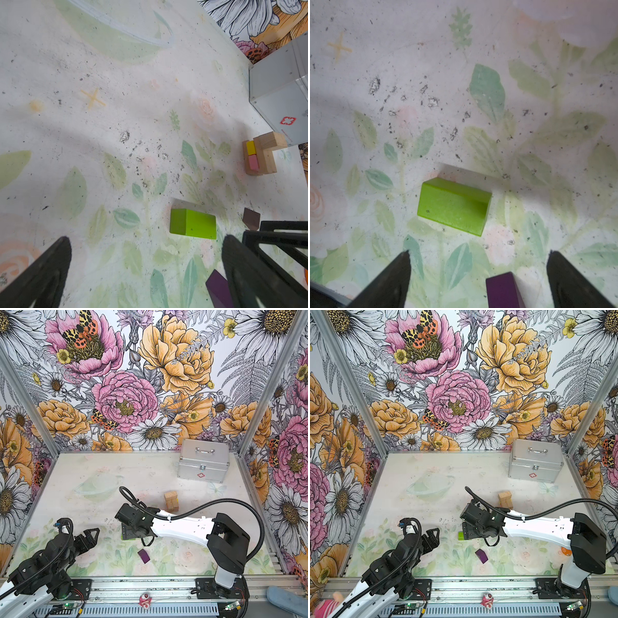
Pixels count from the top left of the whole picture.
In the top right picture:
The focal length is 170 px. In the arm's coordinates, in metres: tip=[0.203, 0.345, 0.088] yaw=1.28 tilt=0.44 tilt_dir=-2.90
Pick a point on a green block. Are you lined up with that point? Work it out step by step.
Green block: pixel (454, 206)
Where the gripper would land: (495, 209)
Gap right in the picture ≈ -0.031 m
Gap up in the picture ≈ 0.010 m
Picture right, in the arm's axes = (cos(yaw), sin(yaw)) = (cos(1.28), sin(1.28)) = (0.287, 0.958)
Picture up, in the arm's axes = (-sin(yaw), cos(yaw)) = (-0.958, 0.287)
Move = gap right × picture right + gap up × picture up = -0.031 × (0.287, 0.958) + 0.010 × (-0.958, 0.287) = (-0.018, -0.027) m
New position = tip + move = (0.203, 0.345) + (-0.018, -0.027) = (0.185, 0.318) m
Length of the move = √((-0.018)² + (-0.027)²) = 0.032 m
Lined up (within 0.02 m)? 0.032 ≥ 0.02, so no
